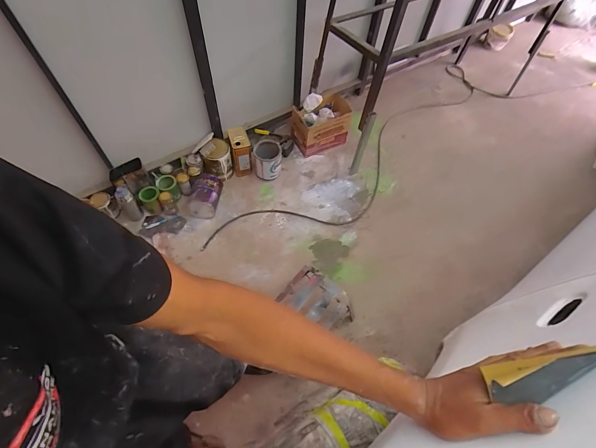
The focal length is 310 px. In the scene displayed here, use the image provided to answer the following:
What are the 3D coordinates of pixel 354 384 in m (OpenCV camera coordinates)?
(0.066, 0.189, 0.372)

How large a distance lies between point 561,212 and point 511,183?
40.0 cm

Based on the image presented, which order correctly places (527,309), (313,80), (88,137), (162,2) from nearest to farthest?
(527,309) → (162,2) → (88,137) → (313,80)

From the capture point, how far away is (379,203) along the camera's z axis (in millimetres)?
1896

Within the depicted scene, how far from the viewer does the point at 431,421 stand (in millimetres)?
354

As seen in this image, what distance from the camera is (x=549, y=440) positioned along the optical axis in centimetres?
29.1

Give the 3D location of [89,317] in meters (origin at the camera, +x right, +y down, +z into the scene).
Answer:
(-0.169, 0.075, 0.252)

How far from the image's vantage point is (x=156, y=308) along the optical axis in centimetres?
29.2

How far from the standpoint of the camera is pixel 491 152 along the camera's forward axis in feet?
6.991

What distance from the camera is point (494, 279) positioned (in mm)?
1799

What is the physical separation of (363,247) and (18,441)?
5.343 ft

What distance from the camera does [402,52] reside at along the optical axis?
4.614 ft

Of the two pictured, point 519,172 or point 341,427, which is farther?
point 519,172

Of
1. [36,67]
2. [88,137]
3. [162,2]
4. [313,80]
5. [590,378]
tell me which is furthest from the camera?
[313,80]

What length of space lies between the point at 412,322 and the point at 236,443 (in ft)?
3.232

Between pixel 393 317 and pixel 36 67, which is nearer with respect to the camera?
pixel 36 67

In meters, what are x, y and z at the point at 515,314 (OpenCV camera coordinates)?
(0.391, 0.162, 0.570)

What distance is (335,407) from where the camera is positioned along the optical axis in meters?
0.698

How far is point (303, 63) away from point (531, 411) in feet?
6.137

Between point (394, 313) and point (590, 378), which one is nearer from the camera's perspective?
point (590, 378)

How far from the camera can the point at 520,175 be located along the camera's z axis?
2106 millimetres

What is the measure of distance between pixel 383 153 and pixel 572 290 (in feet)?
5.568

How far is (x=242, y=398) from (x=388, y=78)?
2.270 metres
